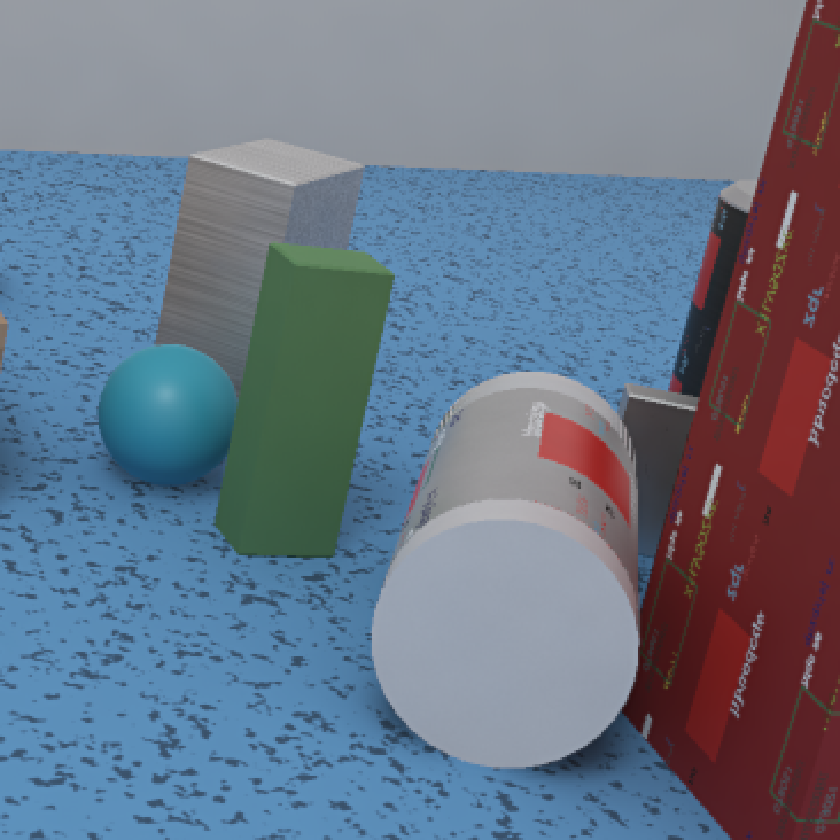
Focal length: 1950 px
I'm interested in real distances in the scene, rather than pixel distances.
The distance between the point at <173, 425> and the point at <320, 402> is 5 centimeters.
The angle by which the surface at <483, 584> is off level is 90°.
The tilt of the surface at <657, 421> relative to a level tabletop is 90°.
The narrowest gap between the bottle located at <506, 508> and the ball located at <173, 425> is 6 centimeters.
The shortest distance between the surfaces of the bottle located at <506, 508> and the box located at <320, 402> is 2 centimeters.
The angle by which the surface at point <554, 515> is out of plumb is 82°.
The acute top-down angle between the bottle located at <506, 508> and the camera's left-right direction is 84°.
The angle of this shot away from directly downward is 73°.
